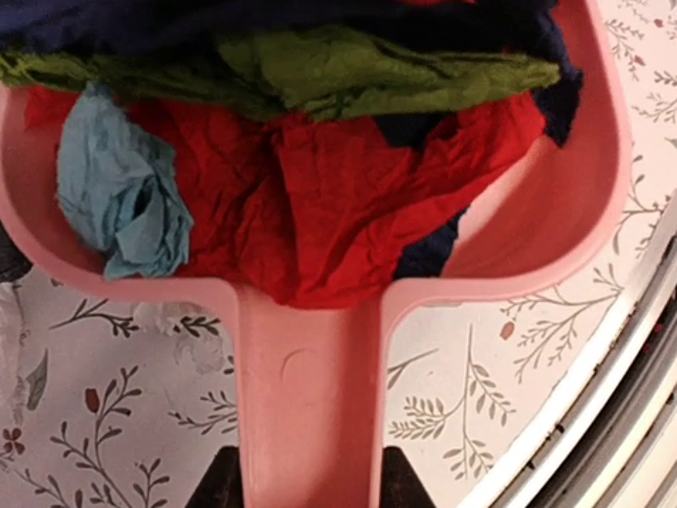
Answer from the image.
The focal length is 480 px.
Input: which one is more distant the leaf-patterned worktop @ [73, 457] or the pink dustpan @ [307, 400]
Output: the leaf-patterned worktop
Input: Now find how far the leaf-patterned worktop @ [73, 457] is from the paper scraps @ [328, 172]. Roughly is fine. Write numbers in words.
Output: twenty centimetres
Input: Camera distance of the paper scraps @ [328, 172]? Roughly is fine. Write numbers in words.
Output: eight centimetres
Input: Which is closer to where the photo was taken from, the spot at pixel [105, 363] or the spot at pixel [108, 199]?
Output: the spot at pixel [108, 199]
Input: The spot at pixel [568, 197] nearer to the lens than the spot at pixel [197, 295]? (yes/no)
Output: no
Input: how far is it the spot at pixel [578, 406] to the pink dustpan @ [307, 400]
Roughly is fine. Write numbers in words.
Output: twenty centimetres
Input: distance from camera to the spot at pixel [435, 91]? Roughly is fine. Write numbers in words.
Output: eight centimetres
